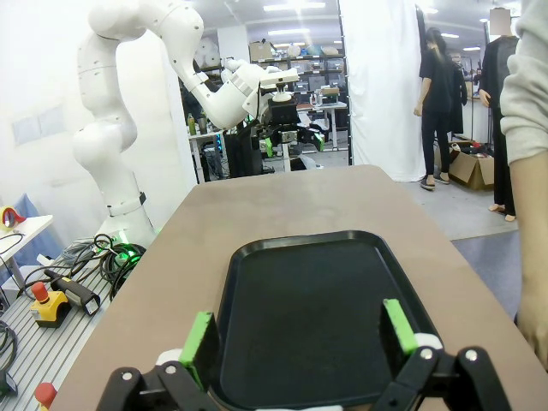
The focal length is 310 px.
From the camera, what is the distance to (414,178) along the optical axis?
3.180 meters

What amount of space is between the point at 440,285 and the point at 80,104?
7.189 ft

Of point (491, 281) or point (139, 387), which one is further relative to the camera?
point (491, 281)

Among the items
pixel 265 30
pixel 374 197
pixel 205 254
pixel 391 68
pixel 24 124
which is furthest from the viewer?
pixel 265 30

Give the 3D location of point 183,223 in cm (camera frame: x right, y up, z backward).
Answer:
(-19.6, -2.0, -70.8)

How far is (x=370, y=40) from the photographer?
2.610 metres

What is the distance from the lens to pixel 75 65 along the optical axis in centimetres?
164.2

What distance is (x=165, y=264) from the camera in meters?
0.546

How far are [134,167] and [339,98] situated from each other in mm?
3797

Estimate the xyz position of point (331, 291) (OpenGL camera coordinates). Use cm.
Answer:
(8.6, -10.3, -40.8)

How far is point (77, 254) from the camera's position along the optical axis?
87.4 cm

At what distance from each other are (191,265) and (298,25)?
5679 mm

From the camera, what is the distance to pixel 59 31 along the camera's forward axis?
1.531 m

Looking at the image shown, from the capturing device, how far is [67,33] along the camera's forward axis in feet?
5.076

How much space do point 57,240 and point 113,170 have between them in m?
1.959

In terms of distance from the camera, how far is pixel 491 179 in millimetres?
2623

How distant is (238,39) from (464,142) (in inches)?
168.41

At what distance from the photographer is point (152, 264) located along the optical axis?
1.820ft

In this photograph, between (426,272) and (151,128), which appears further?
(151,128)

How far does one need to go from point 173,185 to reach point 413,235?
1.722m

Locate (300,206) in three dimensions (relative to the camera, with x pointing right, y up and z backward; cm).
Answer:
(7.3, 1.9, -69.3)

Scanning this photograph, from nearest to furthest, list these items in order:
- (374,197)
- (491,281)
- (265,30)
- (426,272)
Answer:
(426,272)
(374,197)
(491,281)
(265,30)

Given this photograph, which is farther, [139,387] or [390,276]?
[390,276]
